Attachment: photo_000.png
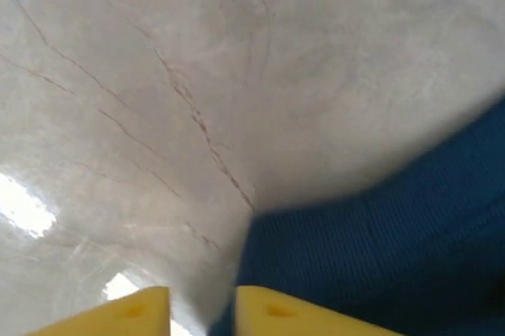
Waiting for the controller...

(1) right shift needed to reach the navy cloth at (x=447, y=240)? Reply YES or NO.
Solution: YES
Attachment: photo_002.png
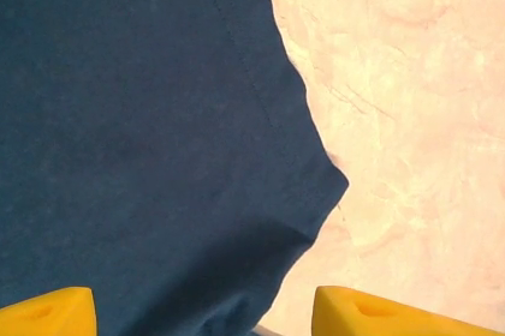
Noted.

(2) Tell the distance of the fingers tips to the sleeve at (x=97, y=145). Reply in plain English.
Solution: 10.0cm, roughly.
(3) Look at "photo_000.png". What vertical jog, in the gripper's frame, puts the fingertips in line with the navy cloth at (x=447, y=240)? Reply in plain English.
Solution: Jog 0.7cm up.
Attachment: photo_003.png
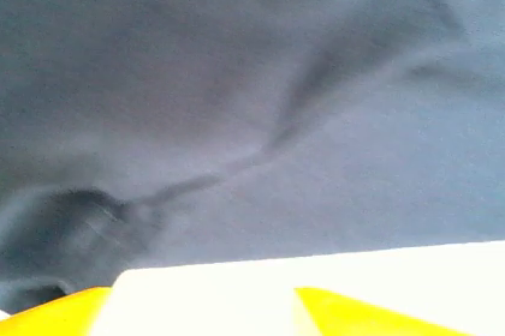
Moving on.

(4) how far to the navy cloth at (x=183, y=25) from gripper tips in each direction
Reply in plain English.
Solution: Looks like 0.5cm to the left, 4.5cm up and 4.7cm forward.
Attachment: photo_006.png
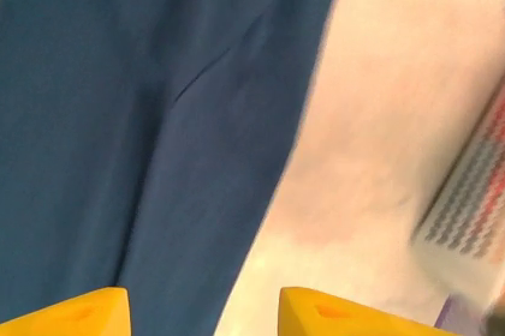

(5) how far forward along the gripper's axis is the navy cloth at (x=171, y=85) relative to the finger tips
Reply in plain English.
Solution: Something like 18.9cm.
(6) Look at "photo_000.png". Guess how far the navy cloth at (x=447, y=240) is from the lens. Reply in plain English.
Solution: I'd estimate 10.1cm.
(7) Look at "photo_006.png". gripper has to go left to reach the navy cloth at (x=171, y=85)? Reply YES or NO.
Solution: YES
